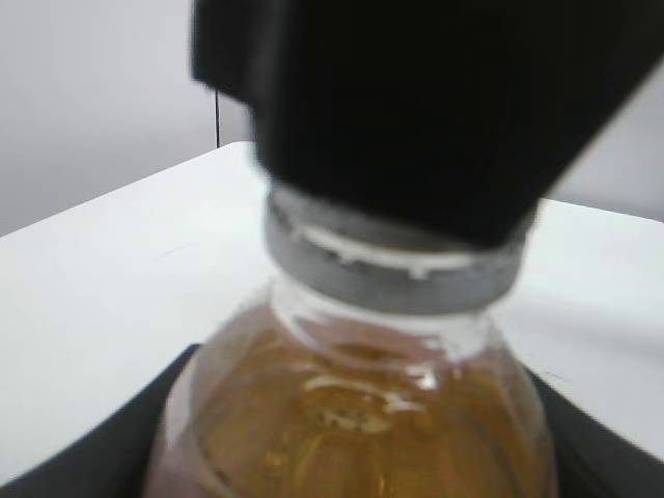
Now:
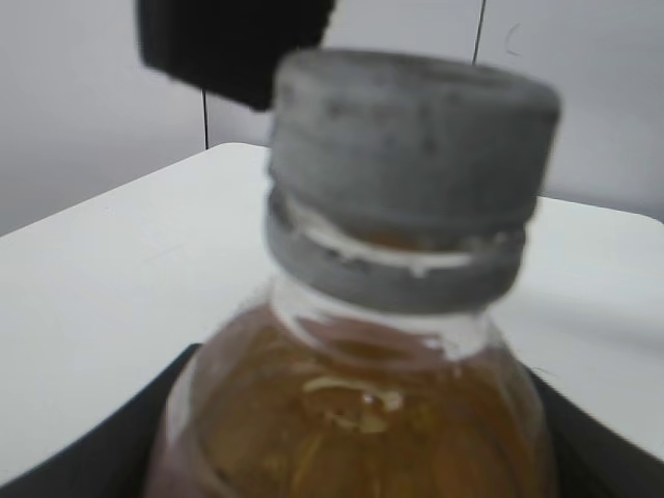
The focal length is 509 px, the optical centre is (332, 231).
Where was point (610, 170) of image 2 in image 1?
[616, 174]
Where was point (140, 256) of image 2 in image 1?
[152, 253]
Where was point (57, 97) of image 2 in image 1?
[72, 95]
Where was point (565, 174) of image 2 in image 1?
[572, 177]
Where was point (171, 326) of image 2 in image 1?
[183, 321]
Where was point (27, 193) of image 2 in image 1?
[42, 189]
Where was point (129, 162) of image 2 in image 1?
[140, 160]
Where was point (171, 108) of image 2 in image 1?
[183, 107]
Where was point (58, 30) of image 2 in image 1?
[74, 30]
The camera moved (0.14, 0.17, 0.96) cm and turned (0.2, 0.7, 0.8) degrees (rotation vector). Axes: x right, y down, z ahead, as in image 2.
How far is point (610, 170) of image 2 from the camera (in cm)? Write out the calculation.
Same point in image 1: (616, 174)
Lens distortion: small
Corrected for the turn = (616, 174) rotated by (-0.2, -0.7, -0.8) degrees = (607, 172)
Parallax in x = 607 - 610 = -3 px, too small to triangulate
Depth by eye ≈ 61.7 cm
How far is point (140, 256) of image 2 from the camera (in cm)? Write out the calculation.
Same point in image 1: (152, 253)
Lens distortion: small
Corrected for the turn = (152, 253) rotated by (-0.2, -0.7, -0.8) degrees = (145, 257)
Parallax in x = 145 - 140 = 5 px, too small to triangulate
Depth by eye ≈ 44.5 cm
